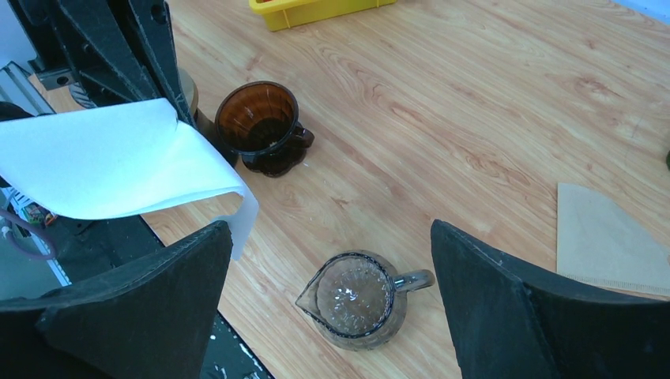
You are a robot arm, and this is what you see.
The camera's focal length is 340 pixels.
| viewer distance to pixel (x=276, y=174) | 46.4 cm |
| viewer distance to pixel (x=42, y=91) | 59.5 cm |
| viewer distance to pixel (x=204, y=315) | 11.8 cm |
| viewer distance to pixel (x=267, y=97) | 44.0 cm |
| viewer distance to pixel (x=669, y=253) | 37.2 cm |
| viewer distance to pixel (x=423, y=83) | 49.4 cm |
